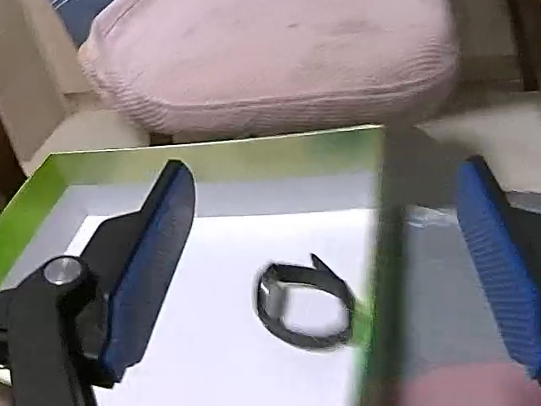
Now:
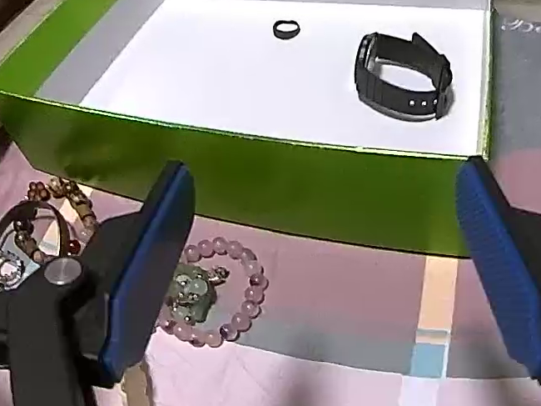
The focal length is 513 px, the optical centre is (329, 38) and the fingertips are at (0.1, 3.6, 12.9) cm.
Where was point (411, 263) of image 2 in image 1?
out of view
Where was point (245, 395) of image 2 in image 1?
out of view
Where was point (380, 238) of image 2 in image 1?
out of view
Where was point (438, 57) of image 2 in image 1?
[338, 282]
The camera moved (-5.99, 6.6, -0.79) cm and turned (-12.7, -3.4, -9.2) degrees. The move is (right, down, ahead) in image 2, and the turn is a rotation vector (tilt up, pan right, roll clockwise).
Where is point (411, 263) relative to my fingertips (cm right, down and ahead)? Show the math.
Match in image 1: out of view, so can't triangulate
Depth by eye ~ 22.1 cm
Right of the camera ~ 3.8 cm
Down from the camera ~ 10.5 cm
From the fingertips = (right, down, depth) - fingertips = (3.8, 10.5, 22.1) - (0.1, 3.6, 12.9) = (3.7, 6.9, 9.2) cm
Between the fingers? no
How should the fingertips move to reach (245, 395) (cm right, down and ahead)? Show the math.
Match in image 1: out of view, so can't triangulate
Depth by eye ~ 17.4 cm
Right of the camera ~ -3.5 cm
Down from the camera ~ 14.9 cm
From the fingertips = (right, down, depth) - fingertips = (-3.5, 14.9, 17.4) - (0.1, 3.6, 12.9) = (-3.6, 11.3, 4.5) cm
Between the fingers? no
